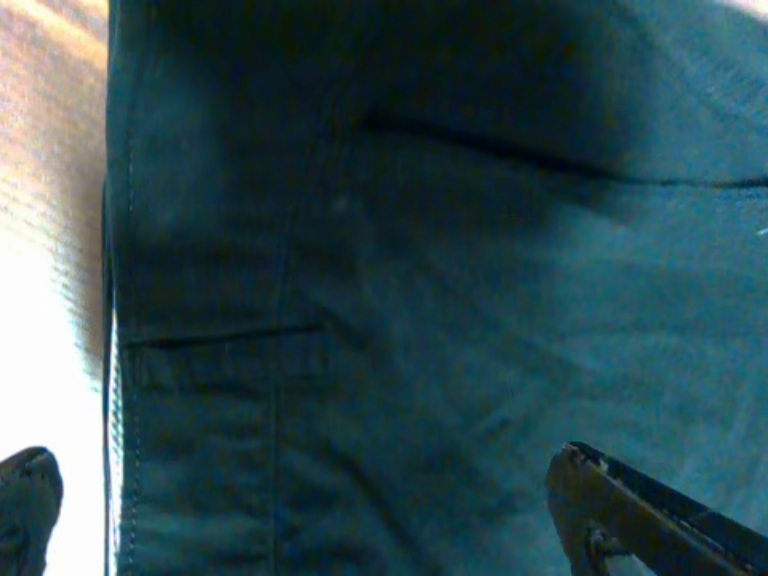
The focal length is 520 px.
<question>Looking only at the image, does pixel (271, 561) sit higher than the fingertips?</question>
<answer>nope</answer>
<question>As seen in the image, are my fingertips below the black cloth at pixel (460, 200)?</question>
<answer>yep</answer>
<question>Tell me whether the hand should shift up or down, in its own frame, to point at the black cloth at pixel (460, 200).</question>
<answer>up</answer>
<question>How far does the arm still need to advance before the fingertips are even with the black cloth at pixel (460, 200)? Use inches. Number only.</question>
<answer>4.0</answer>
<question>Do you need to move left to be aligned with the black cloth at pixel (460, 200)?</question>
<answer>nope</answer>
